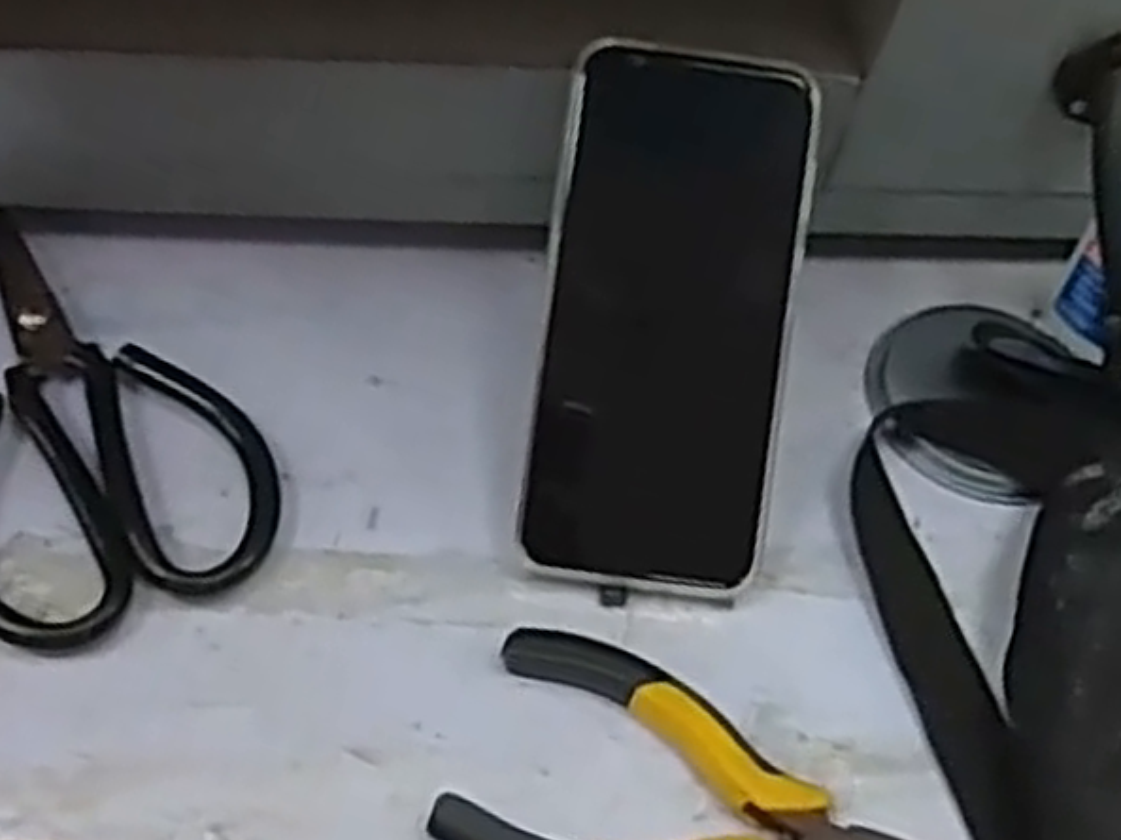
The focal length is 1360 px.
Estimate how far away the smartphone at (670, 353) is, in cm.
41.5
